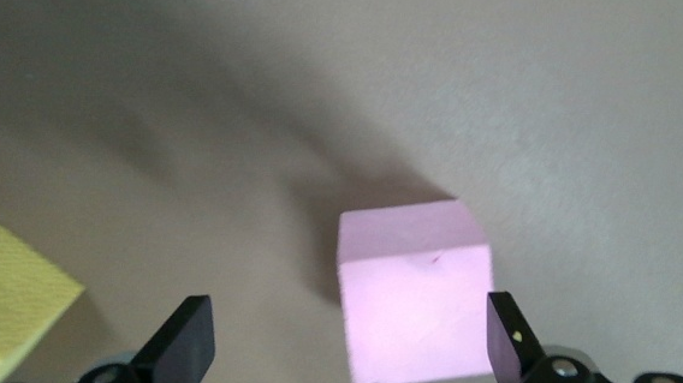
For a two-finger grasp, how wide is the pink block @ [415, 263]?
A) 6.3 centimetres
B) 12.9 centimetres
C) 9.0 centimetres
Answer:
A) 6.3 centimetres
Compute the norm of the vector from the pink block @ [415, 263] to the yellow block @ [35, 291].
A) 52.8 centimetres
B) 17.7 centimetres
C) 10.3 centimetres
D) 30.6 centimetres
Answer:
B) 17.7 centimetres
